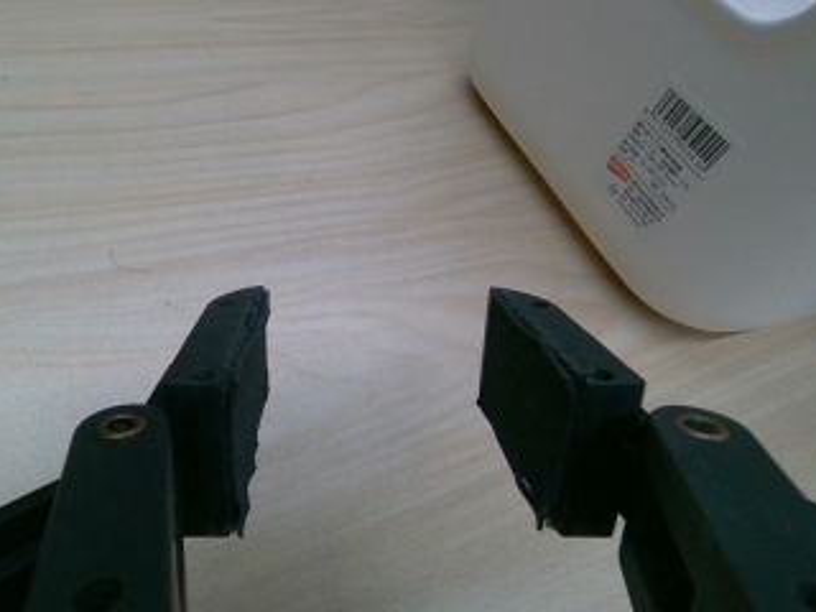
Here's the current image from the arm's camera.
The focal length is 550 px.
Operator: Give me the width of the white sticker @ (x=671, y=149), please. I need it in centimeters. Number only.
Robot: 3.3
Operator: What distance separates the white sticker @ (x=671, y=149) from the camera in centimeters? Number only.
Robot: 15.3
